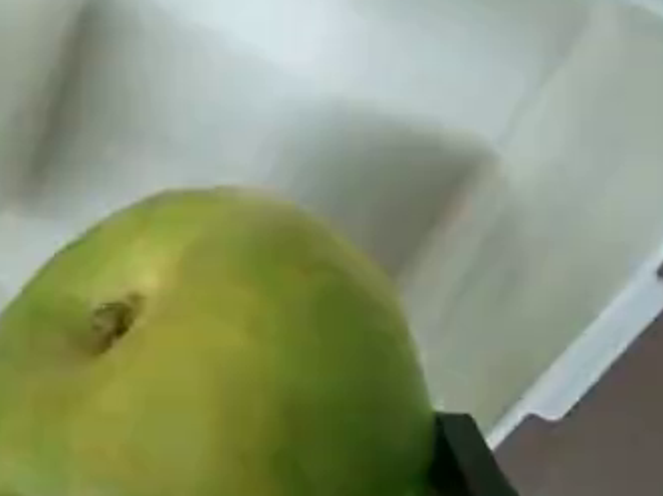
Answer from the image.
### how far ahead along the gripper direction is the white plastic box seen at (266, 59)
9.2 centimetres.

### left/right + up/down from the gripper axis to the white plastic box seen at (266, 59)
Right 1.1 centimetres, then up 7.4 centimetres.

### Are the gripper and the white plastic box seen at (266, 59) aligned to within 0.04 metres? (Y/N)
N.

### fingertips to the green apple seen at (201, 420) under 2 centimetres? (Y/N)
N.

